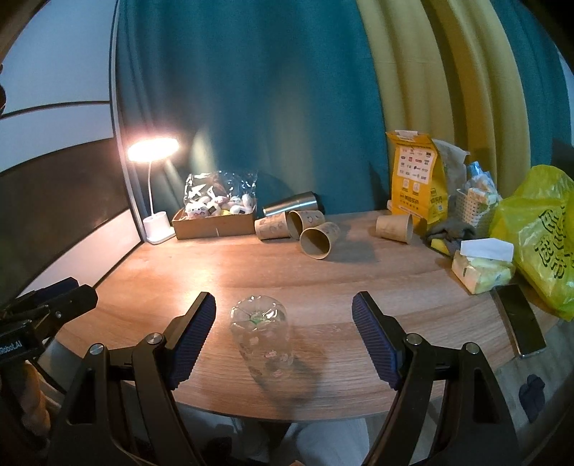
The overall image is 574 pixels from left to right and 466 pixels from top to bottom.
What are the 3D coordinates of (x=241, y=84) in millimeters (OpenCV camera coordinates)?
(-128, -450, 543)

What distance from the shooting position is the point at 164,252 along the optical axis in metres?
0.582

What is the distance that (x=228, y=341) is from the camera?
0.301 meters

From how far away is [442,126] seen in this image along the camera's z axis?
526mm

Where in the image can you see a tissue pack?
(480, 269)

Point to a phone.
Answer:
(520,323)

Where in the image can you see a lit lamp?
(153,151)

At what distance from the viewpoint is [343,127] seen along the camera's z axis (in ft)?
1.963

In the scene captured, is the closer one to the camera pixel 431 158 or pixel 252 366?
pixel 252 366

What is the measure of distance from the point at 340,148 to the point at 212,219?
1.452ft

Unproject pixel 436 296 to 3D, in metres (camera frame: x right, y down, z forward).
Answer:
(0.268, 0.109, 0.311)

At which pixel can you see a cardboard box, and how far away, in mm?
(215, 222), 625 mm

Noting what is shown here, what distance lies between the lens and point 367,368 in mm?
233

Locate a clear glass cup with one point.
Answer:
(264,341)

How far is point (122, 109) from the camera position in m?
0.493

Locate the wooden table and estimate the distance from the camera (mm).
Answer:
(358, 280), 401 mm

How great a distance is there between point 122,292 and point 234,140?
21.02 inches

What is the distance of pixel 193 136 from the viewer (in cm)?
60.8

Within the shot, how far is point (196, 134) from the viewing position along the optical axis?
60.5cm

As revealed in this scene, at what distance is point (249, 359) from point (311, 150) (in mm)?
595

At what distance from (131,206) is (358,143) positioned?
77.2 cm

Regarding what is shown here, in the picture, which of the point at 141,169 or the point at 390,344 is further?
the point at 141,169

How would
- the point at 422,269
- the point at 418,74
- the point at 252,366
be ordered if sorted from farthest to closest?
the point at 418,74, the point at 422,269, the point at 252,366
